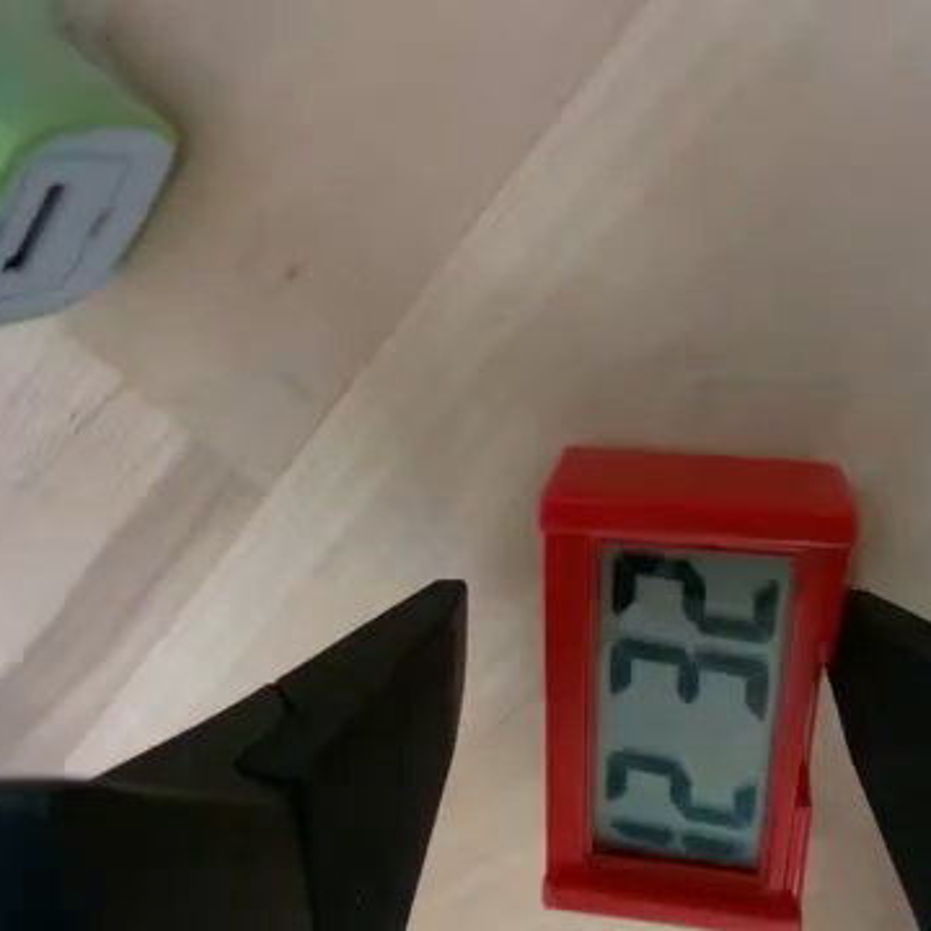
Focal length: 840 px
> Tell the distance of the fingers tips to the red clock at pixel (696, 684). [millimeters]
Approximately 11 mm.
